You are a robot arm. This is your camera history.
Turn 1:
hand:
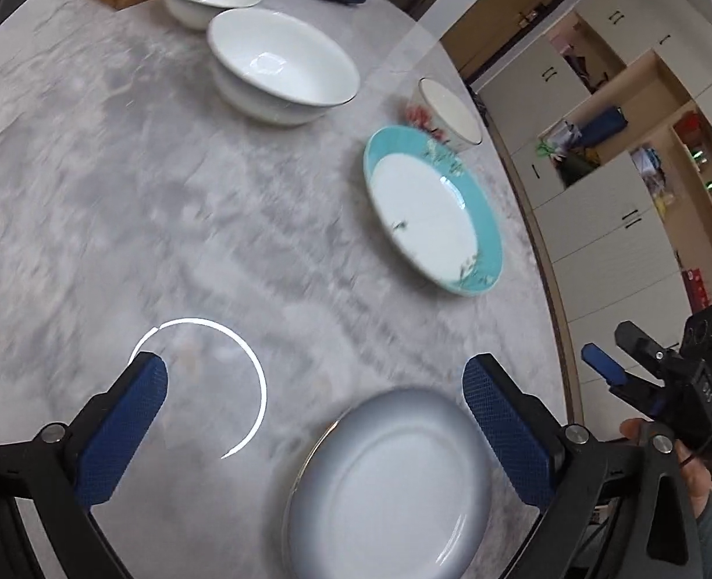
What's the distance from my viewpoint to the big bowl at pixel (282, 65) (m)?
0.34m
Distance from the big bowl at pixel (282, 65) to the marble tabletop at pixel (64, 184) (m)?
0.27m
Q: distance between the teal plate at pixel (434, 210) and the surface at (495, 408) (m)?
0.34m
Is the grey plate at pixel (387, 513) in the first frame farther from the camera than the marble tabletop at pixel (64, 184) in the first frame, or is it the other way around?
the grey plate
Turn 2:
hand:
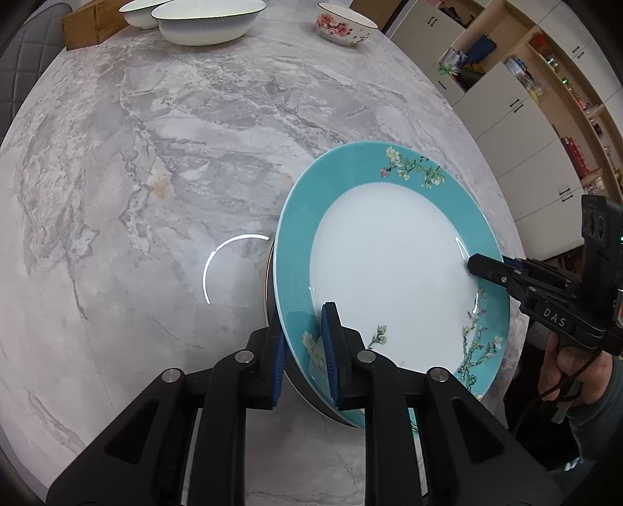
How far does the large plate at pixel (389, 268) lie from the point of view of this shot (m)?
0.16m
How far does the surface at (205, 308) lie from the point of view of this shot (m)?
0.14m
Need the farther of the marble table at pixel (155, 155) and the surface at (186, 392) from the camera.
the marble table at pixel (155, 155)
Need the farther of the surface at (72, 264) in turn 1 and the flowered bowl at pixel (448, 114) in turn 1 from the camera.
the flowered bowl at pixel (448, 114) in turn 1
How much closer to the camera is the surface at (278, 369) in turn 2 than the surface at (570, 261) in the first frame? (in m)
2.16m
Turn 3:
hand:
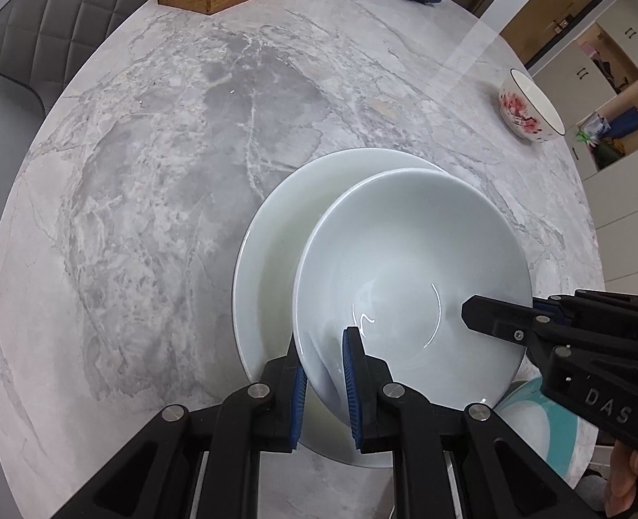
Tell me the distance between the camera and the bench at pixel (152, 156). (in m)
0.17m
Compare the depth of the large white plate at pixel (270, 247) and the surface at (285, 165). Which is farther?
the surface at (285, 165)
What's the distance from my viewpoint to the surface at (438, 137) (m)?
0.24m
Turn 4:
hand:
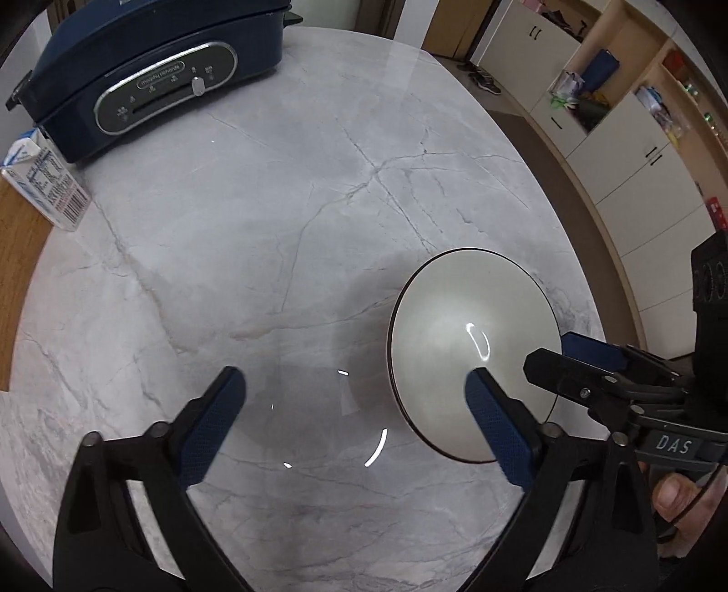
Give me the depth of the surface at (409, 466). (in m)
0.16m
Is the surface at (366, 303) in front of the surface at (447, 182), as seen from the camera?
yep
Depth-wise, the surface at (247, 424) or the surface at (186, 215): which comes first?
the surface at (247, 424)
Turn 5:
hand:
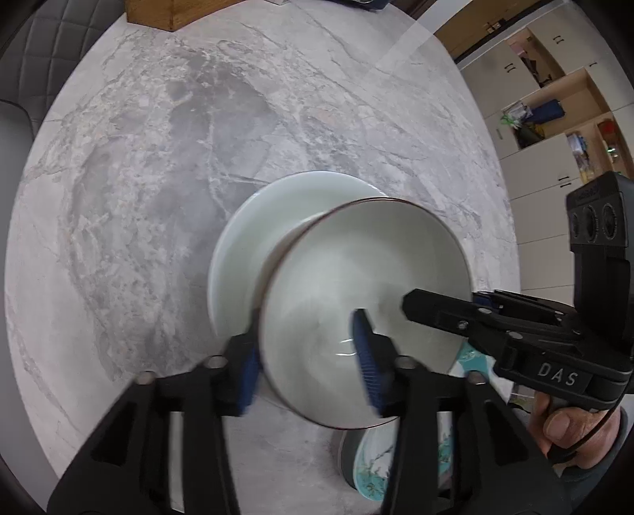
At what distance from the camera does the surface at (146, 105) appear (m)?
0.17m
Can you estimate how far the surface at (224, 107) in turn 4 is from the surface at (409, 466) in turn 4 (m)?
0.39m
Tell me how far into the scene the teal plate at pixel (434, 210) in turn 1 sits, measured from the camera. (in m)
0.41m
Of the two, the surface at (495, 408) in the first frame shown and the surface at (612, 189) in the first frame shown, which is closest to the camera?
the surface at (495, 408) in the first frame shown
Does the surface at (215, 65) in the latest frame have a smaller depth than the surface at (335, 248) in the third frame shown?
nope
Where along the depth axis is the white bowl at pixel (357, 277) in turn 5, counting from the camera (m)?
0.14m
